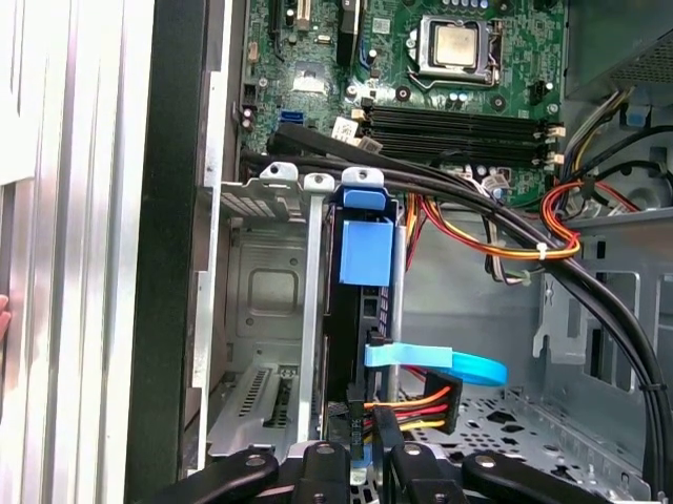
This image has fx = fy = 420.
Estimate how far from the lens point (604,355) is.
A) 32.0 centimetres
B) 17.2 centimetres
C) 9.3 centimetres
A

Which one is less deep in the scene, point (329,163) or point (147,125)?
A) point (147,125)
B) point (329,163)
A

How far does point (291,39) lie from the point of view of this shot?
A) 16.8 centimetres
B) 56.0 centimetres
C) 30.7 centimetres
C

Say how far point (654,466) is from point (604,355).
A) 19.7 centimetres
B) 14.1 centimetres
B

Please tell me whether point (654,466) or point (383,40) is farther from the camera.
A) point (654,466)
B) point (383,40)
B

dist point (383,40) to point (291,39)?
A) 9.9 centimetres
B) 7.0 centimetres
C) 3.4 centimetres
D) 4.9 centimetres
B

